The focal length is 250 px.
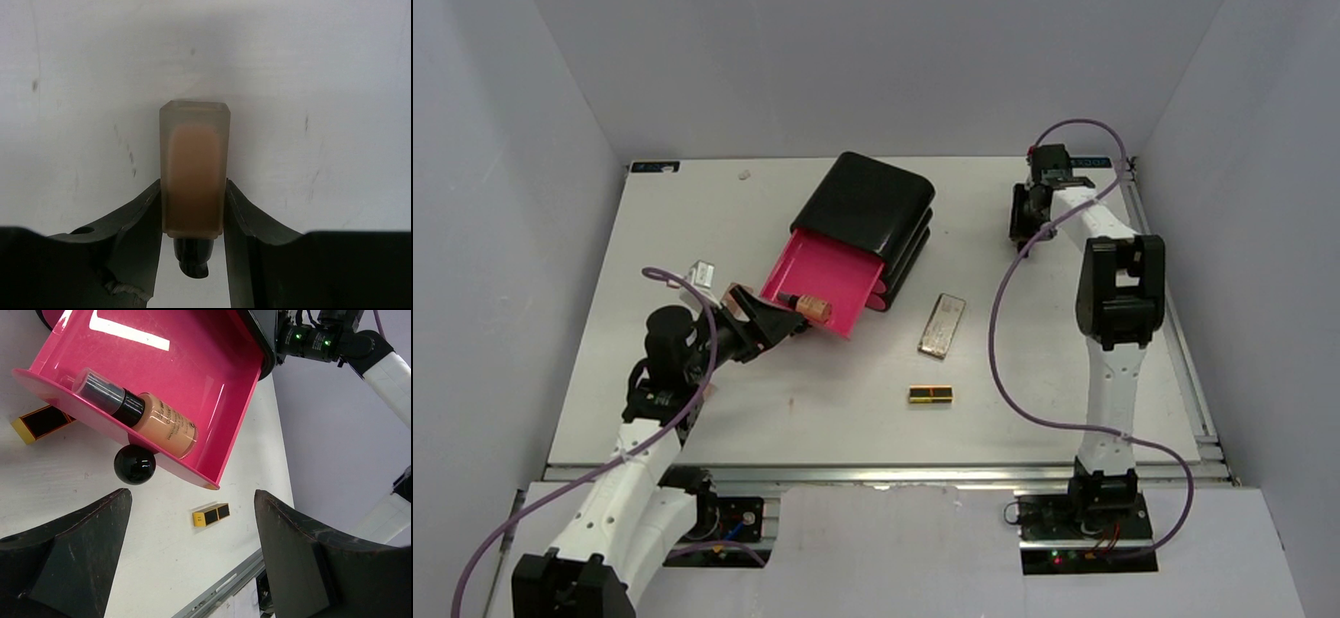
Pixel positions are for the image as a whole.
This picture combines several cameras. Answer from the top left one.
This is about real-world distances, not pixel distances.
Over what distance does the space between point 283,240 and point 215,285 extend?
0.139m

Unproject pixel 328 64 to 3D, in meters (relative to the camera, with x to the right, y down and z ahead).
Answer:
(0.065, -0.050, 0.132)

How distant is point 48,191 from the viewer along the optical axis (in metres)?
0.162

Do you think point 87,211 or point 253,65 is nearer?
point 253,65

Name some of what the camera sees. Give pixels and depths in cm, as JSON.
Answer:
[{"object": "small tan bottle", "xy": [193, 160], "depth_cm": 11.6}]

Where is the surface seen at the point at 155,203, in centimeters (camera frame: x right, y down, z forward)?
(-2.2, 2.0, 11.0)

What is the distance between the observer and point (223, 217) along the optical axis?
127mm

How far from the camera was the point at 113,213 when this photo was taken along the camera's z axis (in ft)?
0.304

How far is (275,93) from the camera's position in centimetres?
13.8

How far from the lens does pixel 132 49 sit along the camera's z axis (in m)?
0.132

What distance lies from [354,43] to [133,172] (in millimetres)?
142

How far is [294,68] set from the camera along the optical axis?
13.3 cm

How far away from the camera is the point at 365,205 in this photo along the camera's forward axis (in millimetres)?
159

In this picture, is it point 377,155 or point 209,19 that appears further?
point 377,155

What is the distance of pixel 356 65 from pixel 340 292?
0.138 meters

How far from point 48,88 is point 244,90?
110 millimetres

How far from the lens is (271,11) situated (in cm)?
12.5

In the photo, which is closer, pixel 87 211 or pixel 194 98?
pixel 194 98
